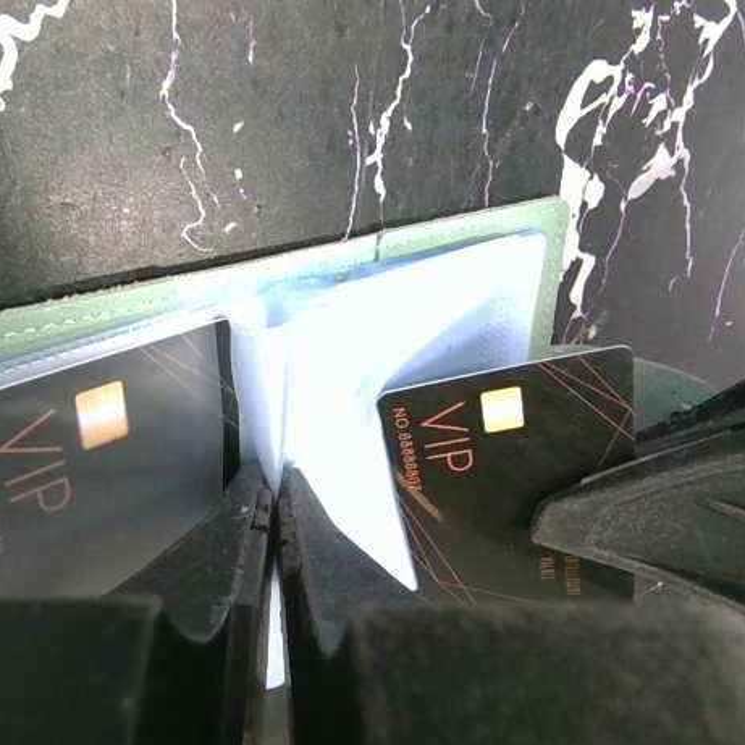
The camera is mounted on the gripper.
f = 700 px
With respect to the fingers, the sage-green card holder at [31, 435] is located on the left.
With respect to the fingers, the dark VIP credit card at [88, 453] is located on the left.
